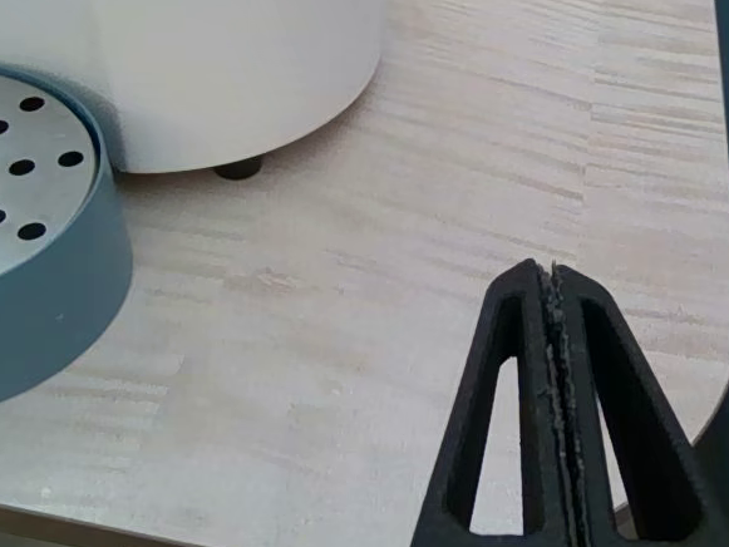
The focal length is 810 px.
Q: Quick one: depth of pixel (280, 11) (mm)? Digits only.
A: 306
Q: Quick one: depth of pixel (656, 228) (mm)? Digits only.
A: 337
Q: Quick one: depth of pixel (64, 313) (mm)? Digits only.
A: 273
Q: Quick one: depth of pixel (39, 213) (mm)? Digits only.
A: 266
Q: Quick one: depth of pixel (167, 442) (mm)? Digits only.
A: 264
Q: Quick one: depth of pixel (311, 526) (mm)? Digits only.
A: 244
Q: i need the depth for pixel (227, 176)
Measure in mm. Digits only.
A: 350
